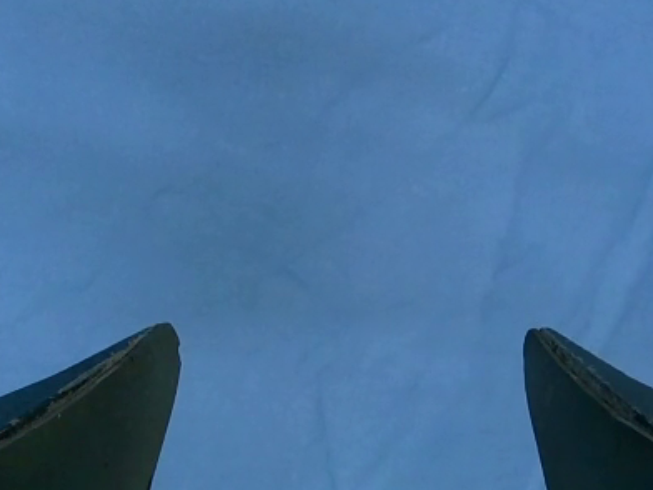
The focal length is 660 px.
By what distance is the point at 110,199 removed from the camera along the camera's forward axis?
278 millimetres

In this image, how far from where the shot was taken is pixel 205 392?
1.052 feet

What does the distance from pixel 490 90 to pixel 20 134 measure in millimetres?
200

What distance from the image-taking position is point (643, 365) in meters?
0.39

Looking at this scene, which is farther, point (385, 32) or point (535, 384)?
point (385, 32)

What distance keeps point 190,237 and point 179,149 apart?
0.129 feet

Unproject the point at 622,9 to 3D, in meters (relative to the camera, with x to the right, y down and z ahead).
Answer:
(0.141, -0.112, 0.304)

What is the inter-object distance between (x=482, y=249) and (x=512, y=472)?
0.514 ft

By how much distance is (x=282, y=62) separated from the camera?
27.5 cm

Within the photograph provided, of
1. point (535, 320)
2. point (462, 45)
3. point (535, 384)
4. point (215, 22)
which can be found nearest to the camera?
point (535, 384)

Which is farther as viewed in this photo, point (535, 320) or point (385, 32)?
point (535, 320)

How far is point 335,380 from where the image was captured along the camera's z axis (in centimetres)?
33.7

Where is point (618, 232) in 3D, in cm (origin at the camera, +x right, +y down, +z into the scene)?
(16.2, -0.7, 35.1)

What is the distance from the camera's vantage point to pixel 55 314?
0.947ft

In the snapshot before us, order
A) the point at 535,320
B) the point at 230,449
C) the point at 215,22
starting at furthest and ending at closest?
the point at 535,320, the point at 230,449, the point at 215,22

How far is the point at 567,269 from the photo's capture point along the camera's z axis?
35.1 centimetres

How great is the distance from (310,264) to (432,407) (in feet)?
0.38

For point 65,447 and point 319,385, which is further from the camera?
point 319,385

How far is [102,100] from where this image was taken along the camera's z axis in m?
0.26

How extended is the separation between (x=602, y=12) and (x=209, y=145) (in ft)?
0.63

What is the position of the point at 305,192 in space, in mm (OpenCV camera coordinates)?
(-9, -24, 298)

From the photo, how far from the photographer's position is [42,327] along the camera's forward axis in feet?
0.95

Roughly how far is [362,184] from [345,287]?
0.171 ft
